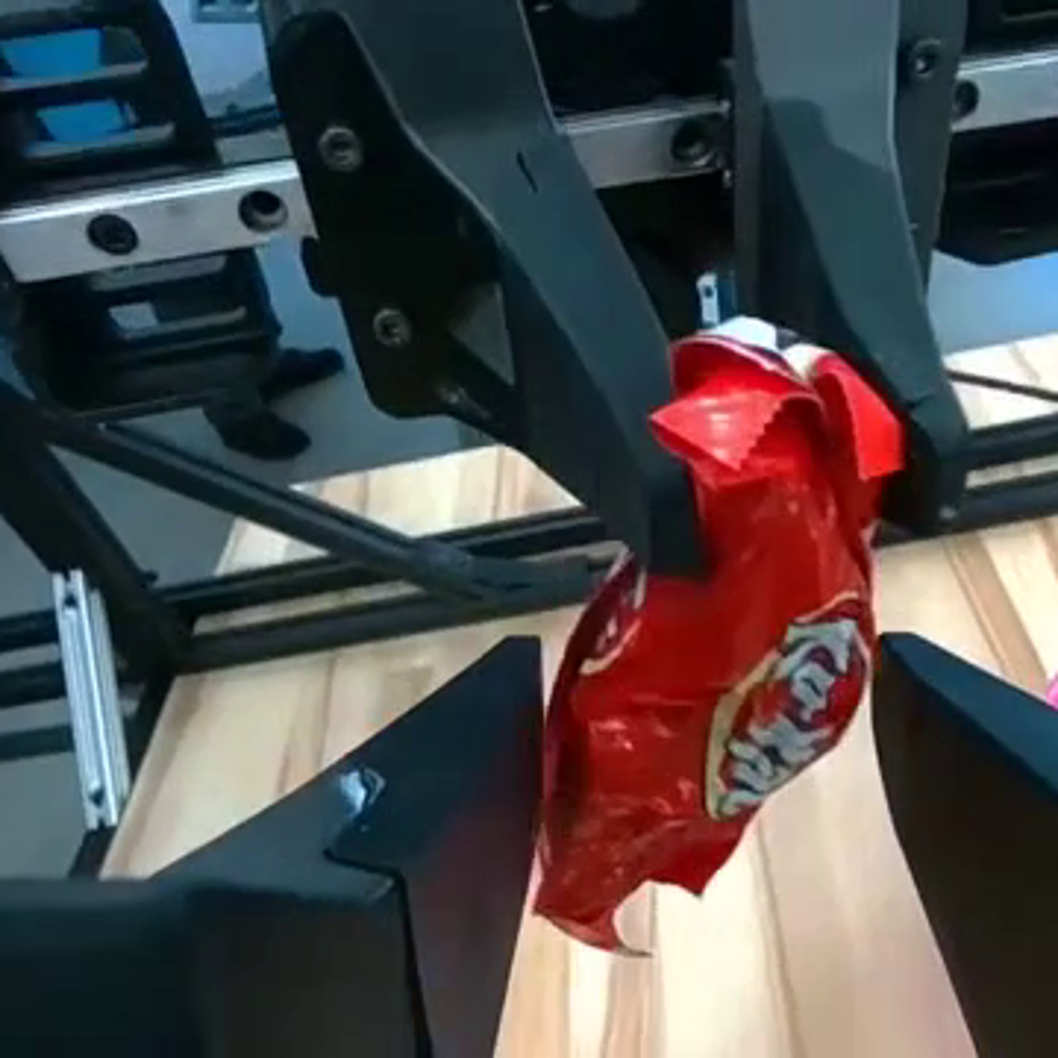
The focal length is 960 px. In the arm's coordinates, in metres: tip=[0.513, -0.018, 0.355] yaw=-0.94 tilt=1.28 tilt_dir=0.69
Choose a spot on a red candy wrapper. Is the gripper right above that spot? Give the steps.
Red candy wrapper: pixel (718, 677)
Spot straight below the gripper: (732, 688)
Offset right in the picture ≈ 0.001 m
Offset up in the picture ≈ -0.017 m
Picture right, in the arm's axes = (cos(yaw), sin(yaw)) = (cos(-0.94), sin(-0.94)) = (0.590, -0.808)
Picture up, in the arm's axes = (-sin(yaw), cos(yaw)) = (0.808, 0.590)
Move = offset right * picture right + offset up * picture up = 0.001 * (0.590, -0.808) + (-0.017) * (0.808, 0.590) = (-0.013, -0.011) m
Goal = tip + move = (0.513, -0.018) + (-0.013, -0.011) = (0.500, -0.029) m
Length of the move = sqrt((-0.013)^2 + (-0.011)^2) = 0.017 m
Lined up (within 0.02 m)? 0.017 < 0.02, so yes
